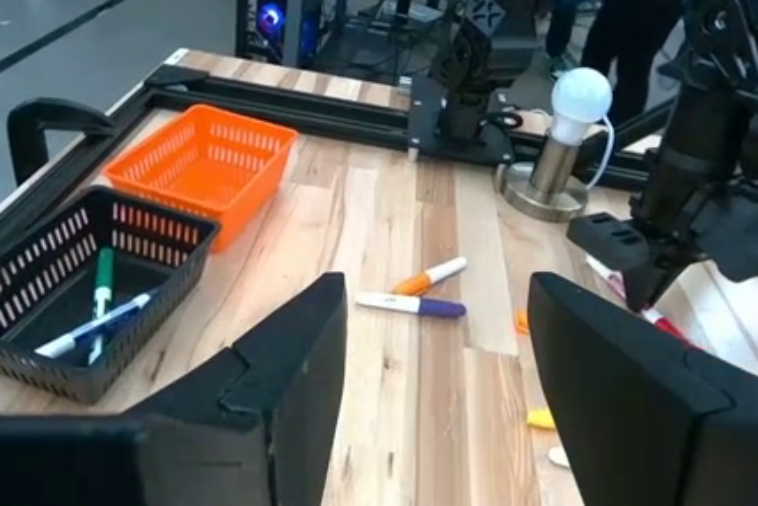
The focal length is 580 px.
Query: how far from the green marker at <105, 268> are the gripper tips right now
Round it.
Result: 0.40 m
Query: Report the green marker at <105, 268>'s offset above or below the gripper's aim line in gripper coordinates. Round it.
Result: down by 0.14 m
